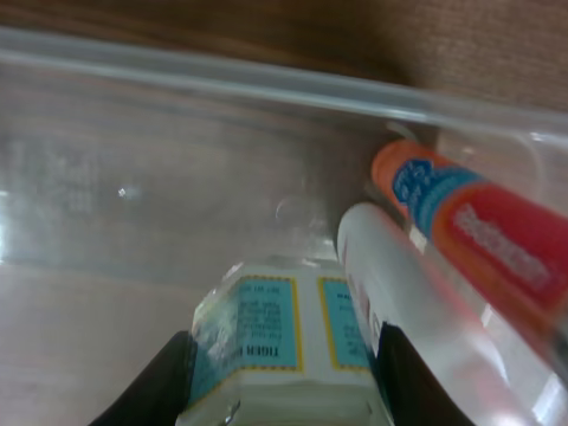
In this picture, how far from the camera is the spot at pixel 97,221?
That's 20.3 centimeters.
What's farther from the viewpoint: the spot at pixel 167,28 or the spot at pixel 162,215?
The spot at pixel 162,215 is the more distant one.
Give me the depth of the spot at pixel 76,81.
I'd say 17.7 centimeters.
How far is the spot at pixel 167,28 away from the spot at pixel 162,215?
It comes to 9.2 centimeters.
How far away from the viewer does the spot at pixel 205,94 sit?
18.2 centimeters, roughly.
